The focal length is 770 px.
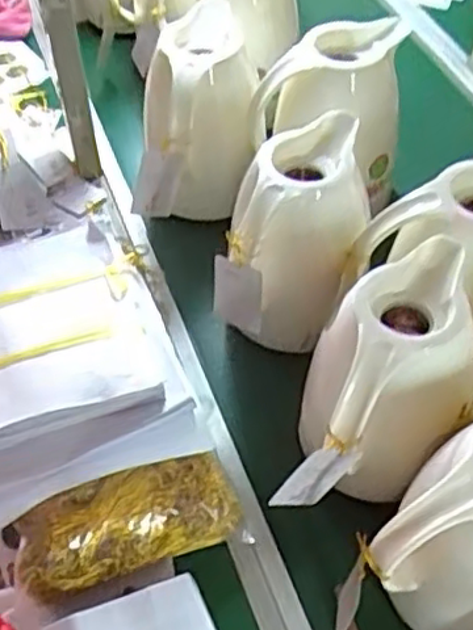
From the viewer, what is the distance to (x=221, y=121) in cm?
85.9

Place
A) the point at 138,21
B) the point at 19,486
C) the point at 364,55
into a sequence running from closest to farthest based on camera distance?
the point at 19,486 → the point at 364,55 → the point at 138,21

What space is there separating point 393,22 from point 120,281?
432mm

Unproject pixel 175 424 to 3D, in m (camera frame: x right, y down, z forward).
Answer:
(-0.052, 0.093, 0.646)

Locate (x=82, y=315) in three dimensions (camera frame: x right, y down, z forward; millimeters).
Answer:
(-139, 1, 697)

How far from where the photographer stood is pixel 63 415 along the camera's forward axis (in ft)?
2.044

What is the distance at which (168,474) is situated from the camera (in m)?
0.657

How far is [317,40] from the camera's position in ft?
2.786

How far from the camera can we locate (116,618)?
60.4cm

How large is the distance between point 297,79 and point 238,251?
9.74 inches

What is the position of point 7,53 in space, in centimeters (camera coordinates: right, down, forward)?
(-31.7, -36.0, 109.4)

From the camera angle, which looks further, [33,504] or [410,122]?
[410,122]

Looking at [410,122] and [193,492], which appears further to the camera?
[410,122]

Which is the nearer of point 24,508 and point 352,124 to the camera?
point 24,508

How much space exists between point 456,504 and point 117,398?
280mm

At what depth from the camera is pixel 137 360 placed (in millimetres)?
652

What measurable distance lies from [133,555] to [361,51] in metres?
0.592

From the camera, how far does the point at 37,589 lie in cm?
61.7

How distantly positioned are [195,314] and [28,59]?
43.5cm

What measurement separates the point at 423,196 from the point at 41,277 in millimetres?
362

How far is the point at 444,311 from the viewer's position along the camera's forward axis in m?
0.636

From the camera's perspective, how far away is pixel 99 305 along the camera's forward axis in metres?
0.706

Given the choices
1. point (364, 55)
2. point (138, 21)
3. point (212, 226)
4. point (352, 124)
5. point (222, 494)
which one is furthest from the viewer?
point (138, 21)
